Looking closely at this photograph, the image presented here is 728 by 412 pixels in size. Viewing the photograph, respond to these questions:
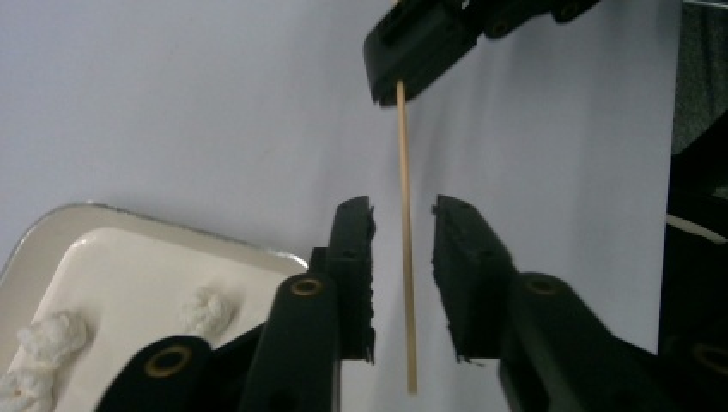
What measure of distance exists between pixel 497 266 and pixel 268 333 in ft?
0.14

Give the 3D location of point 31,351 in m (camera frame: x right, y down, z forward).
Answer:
(-0.140, 0.061, 0.156)

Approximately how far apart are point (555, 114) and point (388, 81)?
0.332 feet

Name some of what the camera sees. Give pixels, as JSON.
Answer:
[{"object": "thin wooden stick", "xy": [404, 146]}]

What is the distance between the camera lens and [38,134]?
20.5cm

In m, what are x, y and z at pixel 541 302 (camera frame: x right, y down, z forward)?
(0.029, 0.016, 0.061)

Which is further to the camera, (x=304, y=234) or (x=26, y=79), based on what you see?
(x=26, y=79)

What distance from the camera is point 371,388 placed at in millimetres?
158

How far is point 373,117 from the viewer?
19.1cm

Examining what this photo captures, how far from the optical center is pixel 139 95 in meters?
0.21

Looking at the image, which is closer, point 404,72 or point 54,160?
point 404,72

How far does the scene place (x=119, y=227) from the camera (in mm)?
181

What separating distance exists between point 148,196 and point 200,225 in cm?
3.4

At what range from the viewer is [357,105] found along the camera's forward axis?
0.19 m

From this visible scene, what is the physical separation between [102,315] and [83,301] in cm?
1.2

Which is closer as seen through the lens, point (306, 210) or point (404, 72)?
point (404, 72)

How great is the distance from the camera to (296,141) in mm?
192

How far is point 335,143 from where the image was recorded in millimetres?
189
